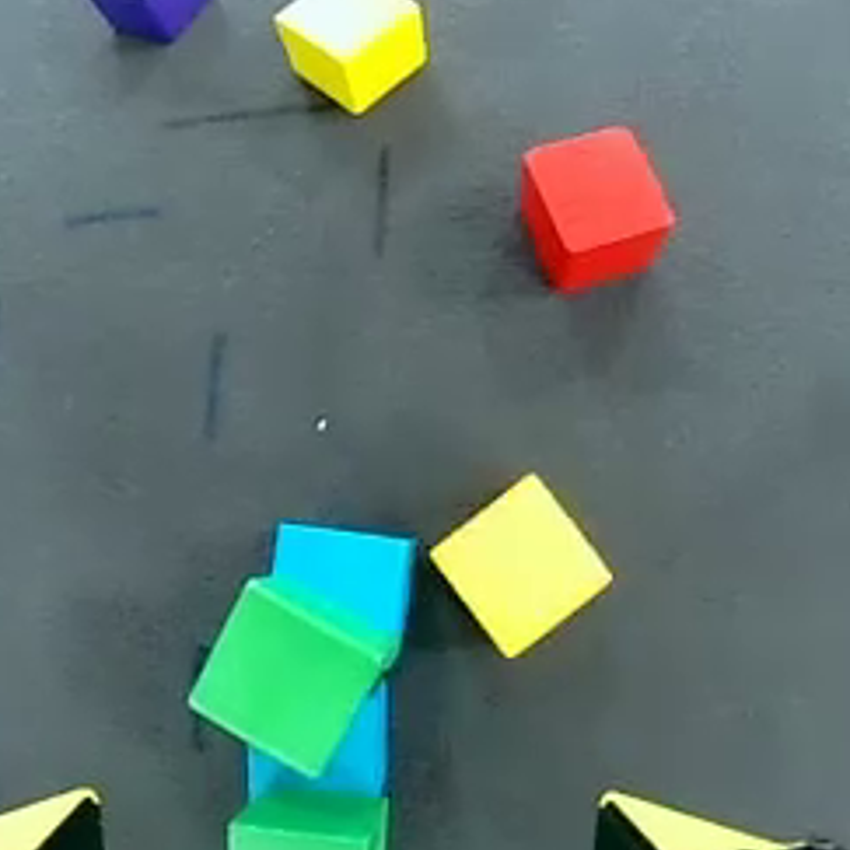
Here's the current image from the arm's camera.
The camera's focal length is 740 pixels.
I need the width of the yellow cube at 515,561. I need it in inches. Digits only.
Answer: 1.2
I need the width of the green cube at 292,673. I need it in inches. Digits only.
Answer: 1.2
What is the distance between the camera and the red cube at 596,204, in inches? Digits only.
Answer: 6.2
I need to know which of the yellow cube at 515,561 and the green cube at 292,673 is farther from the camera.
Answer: yellow cube
